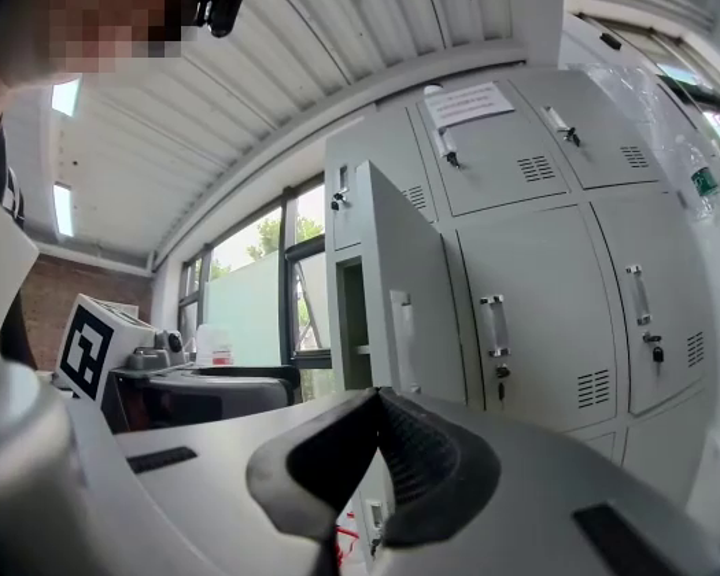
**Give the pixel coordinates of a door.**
[403, 329]

